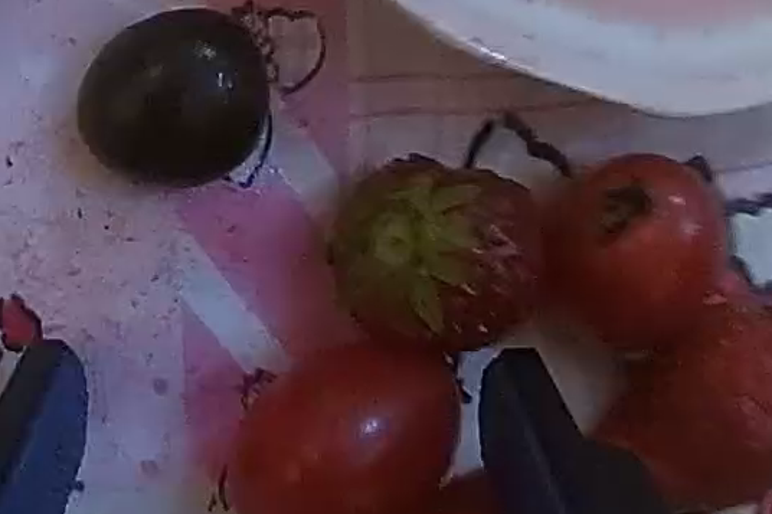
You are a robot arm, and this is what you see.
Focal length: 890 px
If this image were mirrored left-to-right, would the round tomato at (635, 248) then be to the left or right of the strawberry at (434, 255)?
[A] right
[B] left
[B] left
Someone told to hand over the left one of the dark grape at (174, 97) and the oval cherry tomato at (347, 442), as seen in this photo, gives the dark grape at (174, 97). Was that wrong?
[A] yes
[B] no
[B] no
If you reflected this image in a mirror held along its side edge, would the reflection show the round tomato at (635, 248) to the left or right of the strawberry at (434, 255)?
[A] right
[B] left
[B] left
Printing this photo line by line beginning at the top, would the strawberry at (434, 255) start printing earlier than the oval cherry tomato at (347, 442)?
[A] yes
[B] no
[A] yes
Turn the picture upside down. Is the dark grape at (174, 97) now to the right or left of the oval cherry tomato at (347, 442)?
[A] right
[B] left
[A] right
